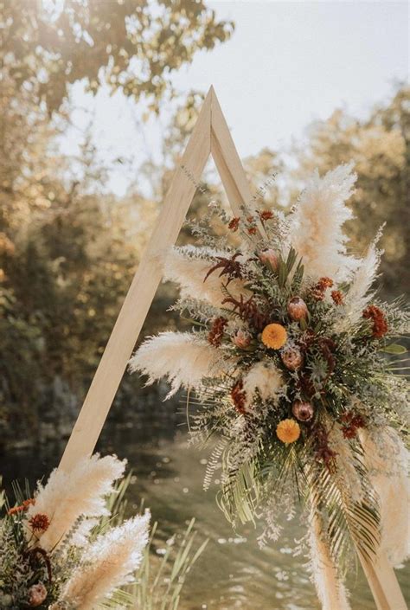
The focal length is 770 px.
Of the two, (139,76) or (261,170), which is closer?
(139,76)

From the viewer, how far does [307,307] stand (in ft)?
9.20

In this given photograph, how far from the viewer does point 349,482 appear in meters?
2.63

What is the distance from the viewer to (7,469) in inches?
470

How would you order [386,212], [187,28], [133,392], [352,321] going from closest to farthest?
[352,321] → [187,28] → [133,392] → [386,212]

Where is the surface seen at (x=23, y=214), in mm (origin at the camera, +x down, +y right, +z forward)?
(-1670, -3333, 14086)

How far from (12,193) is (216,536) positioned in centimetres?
721

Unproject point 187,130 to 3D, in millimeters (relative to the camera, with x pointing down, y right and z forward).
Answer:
(-4744, -481, 20797)

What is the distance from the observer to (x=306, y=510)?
2.75 meters

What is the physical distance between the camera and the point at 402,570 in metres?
7.23

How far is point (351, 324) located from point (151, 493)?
8.16 metres

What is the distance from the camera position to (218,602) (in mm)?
6371

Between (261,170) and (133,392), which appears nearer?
(133,392)

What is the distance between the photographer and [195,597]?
21.1ft

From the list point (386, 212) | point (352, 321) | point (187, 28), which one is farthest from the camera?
point (386, 212)

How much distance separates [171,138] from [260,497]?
19114 mm

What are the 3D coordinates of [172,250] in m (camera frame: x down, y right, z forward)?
(-0.20, -0.12, 2.87)

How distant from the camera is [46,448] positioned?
1408 centimetres

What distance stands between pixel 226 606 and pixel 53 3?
15.5 ft

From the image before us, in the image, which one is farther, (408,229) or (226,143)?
(408,229)

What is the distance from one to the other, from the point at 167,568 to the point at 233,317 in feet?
16.7

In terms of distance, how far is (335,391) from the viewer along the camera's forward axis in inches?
105

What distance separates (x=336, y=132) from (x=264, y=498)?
24014 millimetres
